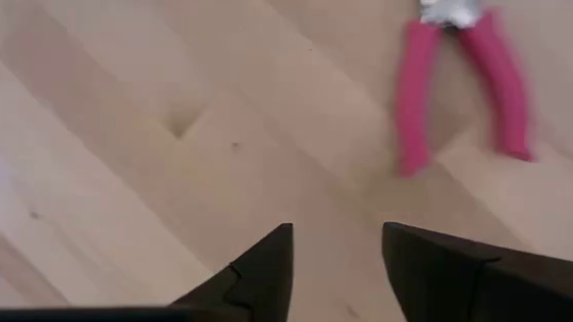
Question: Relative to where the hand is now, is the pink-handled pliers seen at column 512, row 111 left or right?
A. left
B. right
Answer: B. right

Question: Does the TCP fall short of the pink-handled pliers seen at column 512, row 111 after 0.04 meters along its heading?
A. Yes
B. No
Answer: A. Yes

